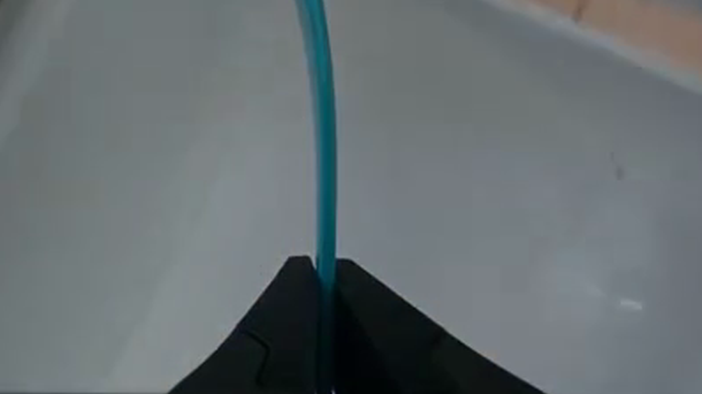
Q: Estimate depth: the white bin at x=152, y=188. (Unit: millimeters)
A: It's about 169 millimetres away.
Q: How far back from the lens is point x=289, y=343? (Unit: millimeters)
A: 70 millimetres or so.
Q: Checking: how far is point x=92, y=96 from my camera right now? (Unit: millimeters)
A: About 176 millimetres from the camera.
Q: Give me the depth of point x=437, y=272. (Unit: millimeters)
A: 151 millimetres from the camera.
